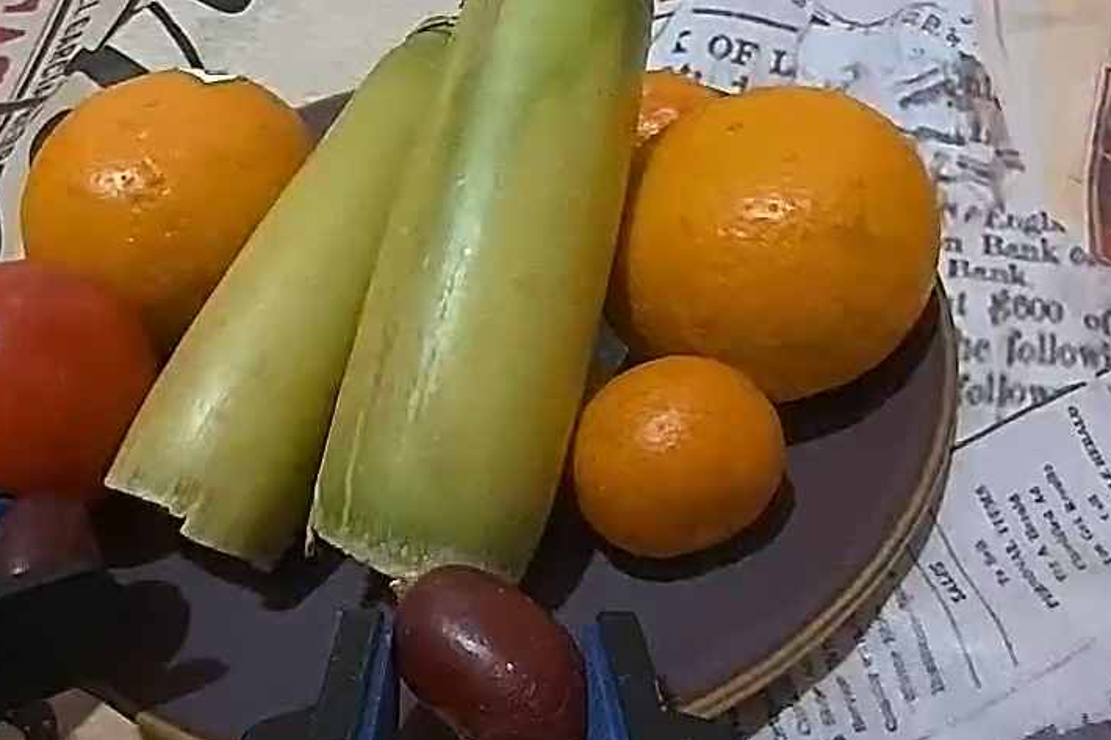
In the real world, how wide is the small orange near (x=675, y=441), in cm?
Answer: 3.3 centimeters.
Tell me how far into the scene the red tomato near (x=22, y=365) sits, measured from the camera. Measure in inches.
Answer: 5.8 inches.
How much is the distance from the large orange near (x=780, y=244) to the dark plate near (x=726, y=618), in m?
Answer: 0.059 meters.
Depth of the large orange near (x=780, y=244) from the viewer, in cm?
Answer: 14.7 centimeters.
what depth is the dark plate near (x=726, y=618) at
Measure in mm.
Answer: 139 millimeters.
